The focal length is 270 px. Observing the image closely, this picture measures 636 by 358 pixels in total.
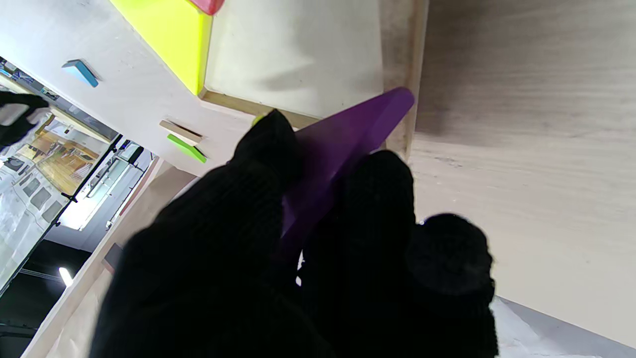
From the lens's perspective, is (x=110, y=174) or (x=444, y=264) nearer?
(x=444, y=264)

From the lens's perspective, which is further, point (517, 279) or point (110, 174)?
point (110, 174)

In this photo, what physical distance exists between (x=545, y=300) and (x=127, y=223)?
3.438 ft

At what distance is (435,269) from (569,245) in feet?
0.49

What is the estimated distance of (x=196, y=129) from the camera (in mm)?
322

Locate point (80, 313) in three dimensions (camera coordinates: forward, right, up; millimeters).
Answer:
(783, -675, -374)

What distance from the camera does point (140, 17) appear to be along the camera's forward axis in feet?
0.44

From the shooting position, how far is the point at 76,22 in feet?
0.69

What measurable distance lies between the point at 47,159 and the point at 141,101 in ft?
8.66

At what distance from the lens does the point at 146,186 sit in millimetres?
962

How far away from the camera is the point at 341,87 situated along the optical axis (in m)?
0.12

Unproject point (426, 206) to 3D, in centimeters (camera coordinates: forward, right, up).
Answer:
(20.2, 8.6, -1.6)

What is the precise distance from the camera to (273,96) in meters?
0.16

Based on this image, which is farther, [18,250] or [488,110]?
[18,250]

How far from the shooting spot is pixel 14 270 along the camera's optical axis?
1.46 m

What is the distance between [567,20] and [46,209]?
236.8cm

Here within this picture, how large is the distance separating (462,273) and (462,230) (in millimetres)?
11

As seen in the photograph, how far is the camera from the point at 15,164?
93.38 inches

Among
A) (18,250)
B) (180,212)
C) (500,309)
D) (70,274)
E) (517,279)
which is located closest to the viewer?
(180,212)

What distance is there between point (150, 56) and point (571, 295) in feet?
1.25

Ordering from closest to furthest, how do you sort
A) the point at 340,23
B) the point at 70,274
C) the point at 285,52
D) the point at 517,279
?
1. the point at 340,23
2. the point at 285,52
3. the point at 517,279
4. the point at 70,274

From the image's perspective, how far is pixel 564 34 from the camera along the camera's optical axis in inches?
2.64

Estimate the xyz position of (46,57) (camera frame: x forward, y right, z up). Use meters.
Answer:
(0.359, -0.357, 0.173)
